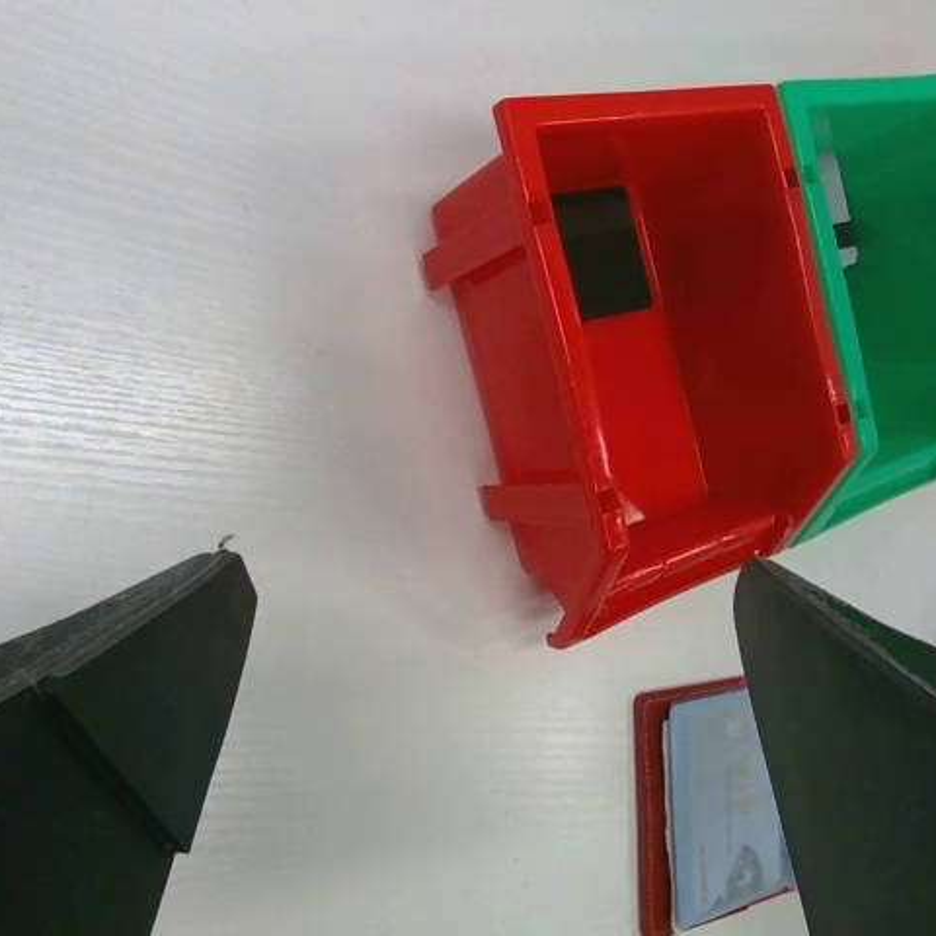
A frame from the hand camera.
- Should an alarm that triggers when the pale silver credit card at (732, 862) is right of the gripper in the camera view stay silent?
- No
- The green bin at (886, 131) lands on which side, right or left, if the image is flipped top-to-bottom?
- Right
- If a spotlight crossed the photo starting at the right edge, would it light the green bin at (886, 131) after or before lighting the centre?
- Before
